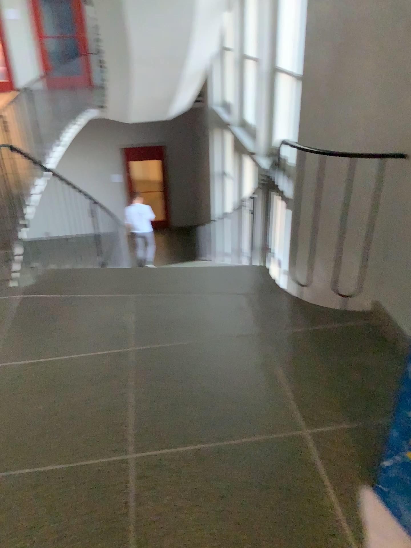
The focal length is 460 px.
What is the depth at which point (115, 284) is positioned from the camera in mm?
2994

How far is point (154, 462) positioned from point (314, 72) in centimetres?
260

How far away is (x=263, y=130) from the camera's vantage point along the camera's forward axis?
4.99 metres

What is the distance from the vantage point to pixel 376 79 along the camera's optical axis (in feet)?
8.11

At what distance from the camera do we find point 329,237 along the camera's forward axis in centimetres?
323

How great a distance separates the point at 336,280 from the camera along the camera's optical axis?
9.47ft

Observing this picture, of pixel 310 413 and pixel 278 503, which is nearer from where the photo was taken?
pixel 278 503

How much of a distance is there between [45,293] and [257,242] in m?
2.43

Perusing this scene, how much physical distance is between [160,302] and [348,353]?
1.15 metres

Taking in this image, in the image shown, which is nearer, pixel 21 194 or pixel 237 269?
pixel 237 269

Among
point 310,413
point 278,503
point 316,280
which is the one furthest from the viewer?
point 316,280

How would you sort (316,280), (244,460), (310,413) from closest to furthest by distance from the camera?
(244,460), (310,413), (316,280)

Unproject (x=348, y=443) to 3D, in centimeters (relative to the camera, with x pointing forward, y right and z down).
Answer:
(185, 58, 71)

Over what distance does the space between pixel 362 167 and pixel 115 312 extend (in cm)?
172

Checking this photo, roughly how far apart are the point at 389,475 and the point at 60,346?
170 centimetres

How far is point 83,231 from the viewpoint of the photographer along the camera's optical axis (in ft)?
12.3

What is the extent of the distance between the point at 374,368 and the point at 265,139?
3.31m

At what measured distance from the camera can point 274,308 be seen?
2.73 m

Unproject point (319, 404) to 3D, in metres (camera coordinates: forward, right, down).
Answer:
(2.04, 0.51, 0.61)

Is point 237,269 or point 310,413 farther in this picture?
point 237,269

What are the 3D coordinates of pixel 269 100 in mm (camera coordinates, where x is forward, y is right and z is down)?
(4797, 686, -1764)

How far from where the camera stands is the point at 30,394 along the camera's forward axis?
2.15 meters

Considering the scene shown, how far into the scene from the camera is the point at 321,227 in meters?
3.30
